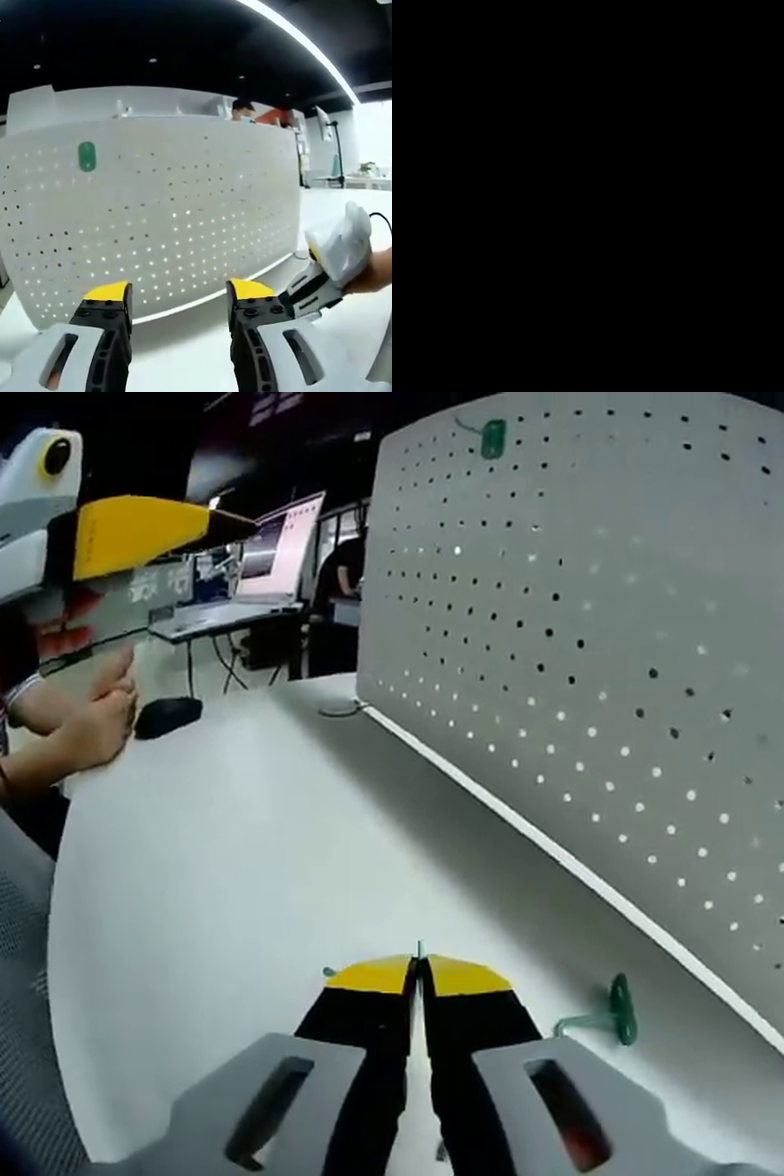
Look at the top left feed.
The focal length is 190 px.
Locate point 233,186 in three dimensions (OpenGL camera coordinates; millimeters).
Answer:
(77, 19, -373)

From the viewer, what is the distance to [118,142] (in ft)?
0.861

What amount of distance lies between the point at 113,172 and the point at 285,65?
354.9 cm

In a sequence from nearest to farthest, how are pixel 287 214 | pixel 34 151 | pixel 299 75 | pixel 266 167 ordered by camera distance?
1. pixel 34 151
2. pixel 266 167
3. pixel 287 214
4. pixel 299 75

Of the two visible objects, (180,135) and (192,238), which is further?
(192,238)

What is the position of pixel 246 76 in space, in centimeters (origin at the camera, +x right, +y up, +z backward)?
(94.6, 209.2, -276.0)

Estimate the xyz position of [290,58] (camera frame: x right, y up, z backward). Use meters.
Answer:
(1.643, 2.264, -2.212)

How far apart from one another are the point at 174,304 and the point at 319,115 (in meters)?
2.141

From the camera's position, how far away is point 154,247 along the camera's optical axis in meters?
0.302

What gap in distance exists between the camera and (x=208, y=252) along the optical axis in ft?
1.166

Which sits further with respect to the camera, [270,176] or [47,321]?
[270,176]

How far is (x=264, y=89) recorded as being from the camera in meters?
3.223

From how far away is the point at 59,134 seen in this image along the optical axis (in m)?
0.216

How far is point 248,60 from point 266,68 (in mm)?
442

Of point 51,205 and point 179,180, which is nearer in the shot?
point 51,205

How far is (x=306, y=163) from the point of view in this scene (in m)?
4.202

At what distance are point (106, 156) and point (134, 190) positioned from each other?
2.71 inches

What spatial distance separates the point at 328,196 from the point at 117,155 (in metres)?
1.561

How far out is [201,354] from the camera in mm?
217

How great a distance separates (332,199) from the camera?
112.2cm

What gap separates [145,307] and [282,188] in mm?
422

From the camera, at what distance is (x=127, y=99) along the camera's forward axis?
2.545 metres

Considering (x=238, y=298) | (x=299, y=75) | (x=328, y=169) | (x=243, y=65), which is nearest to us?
(x=238, y=298)
